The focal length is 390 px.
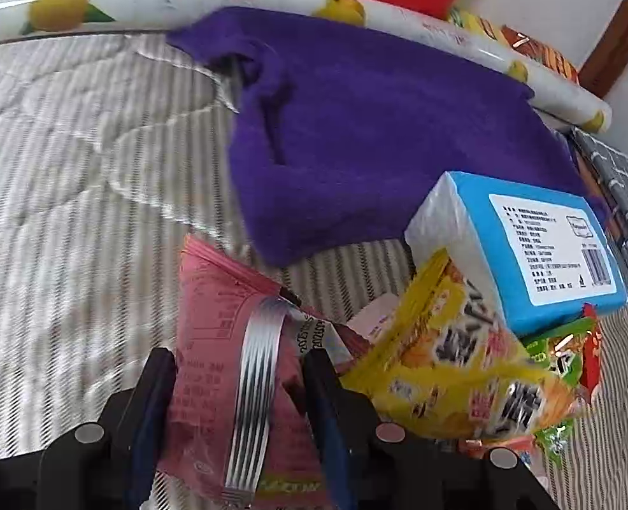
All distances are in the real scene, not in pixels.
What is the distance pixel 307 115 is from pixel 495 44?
0.298 meters

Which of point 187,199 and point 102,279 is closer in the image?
point 102,279

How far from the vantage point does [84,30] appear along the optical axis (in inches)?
10.04

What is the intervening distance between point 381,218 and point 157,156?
135 millimetres

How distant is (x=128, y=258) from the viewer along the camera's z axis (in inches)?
6.90

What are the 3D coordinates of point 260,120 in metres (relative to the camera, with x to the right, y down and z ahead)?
(-0.027, -0.073, 0.201)

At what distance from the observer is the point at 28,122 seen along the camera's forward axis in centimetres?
19.9

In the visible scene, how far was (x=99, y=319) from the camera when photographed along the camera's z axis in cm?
15.5

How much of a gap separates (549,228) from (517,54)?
0.333 meters

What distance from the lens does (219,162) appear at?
0.226 m

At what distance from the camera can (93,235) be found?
0.174 m

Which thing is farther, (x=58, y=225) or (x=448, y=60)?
(x=448, y=60)

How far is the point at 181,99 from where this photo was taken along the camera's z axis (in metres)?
0.249

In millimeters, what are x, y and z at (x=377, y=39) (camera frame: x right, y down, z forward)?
(69, -203, 332)

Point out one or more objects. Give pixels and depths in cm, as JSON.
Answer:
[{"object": "dusty-pink snack packet", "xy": [220, 327], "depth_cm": 10.3}, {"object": "blue-and-white box", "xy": [538, 244], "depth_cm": 18.9}, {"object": "striped bed", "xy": [3, 225], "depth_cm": 15.9}, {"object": "purple towel", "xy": [379, 136], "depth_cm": 28.4}, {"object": "yellow packet", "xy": [449, 372], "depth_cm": 11.6}, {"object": "lemon-print roll", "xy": [130, 2], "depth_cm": 24.6}]

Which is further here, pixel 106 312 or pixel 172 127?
pixel 172 127

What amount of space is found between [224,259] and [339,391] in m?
0.066

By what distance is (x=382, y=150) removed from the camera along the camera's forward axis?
274mm
